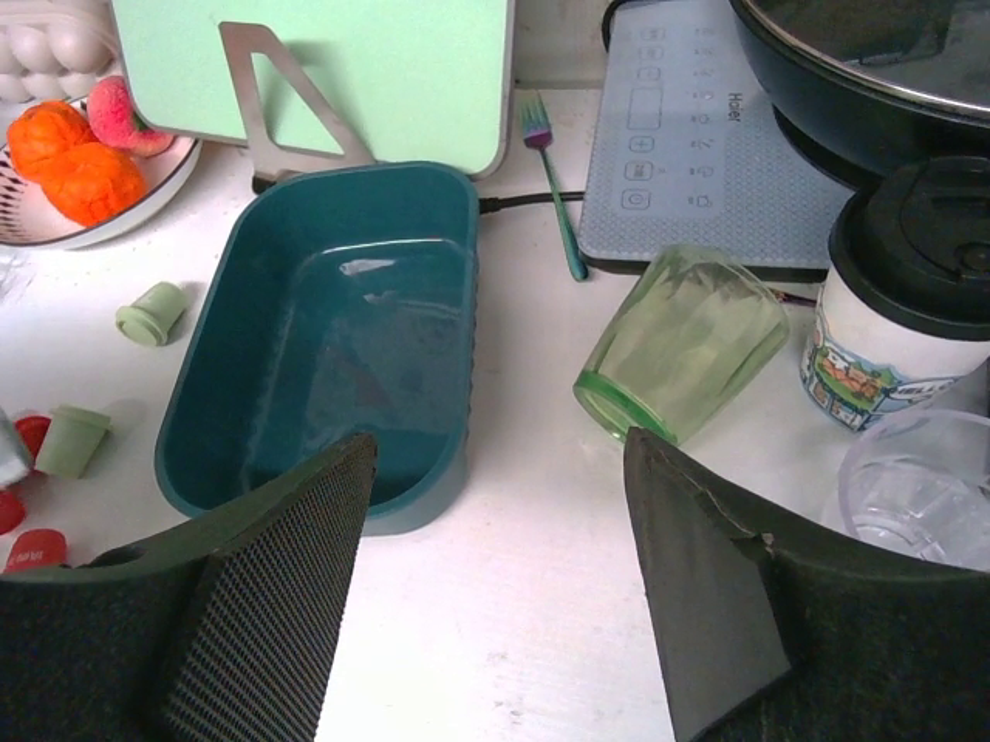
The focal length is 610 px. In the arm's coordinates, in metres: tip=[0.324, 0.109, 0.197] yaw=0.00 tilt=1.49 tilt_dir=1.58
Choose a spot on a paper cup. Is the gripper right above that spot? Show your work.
Paper cup: at (78, 428)
Spot straight below the gripper: (552, 620)
Gap right in the picture: about -0.280 m
Gap up in the picture: about 0.113 m
Picture right, in the arm's axes = (cos(yaw), sin(yaw)) = (cos(0.00), sin(0.00)) = (1.000, 0.000)
Picture up, in the arm's axes = (-sin(yaw), cos(yaw)) = (0.000, 1.000)
Move = gap right * picture right + gap up * picture up = -0.280 * (1.000, 0.000) + 0.113 * (0.000, 1.000) = (-0.280, 0.113) m
Goal = tip + move = (0.324, 0.109) + (-0.280, 0.113) = (0.044, 0.222) m
Distance to move = sqrt((-0.280)^2 + 0.113^2) = 0.302 m
Lined up (within 0.02 m)? 0.302 >= 0.02, so no
